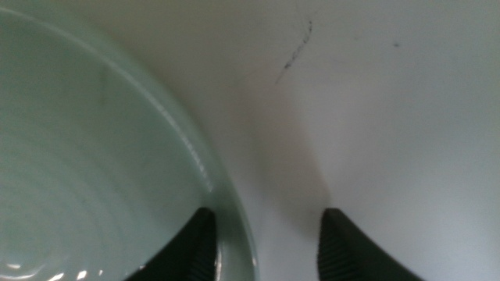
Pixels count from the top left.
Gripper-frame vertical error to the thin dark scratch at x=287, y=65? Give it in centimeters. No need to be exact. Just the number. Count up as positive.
6
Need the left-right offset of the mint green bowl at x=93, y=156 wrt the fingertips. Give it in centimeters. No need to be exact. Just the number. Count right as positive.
-6
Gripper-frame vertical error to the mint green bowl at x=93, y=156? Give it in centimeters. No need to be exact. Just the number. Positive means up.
3
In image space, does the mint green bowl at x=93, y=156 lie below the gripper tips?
no
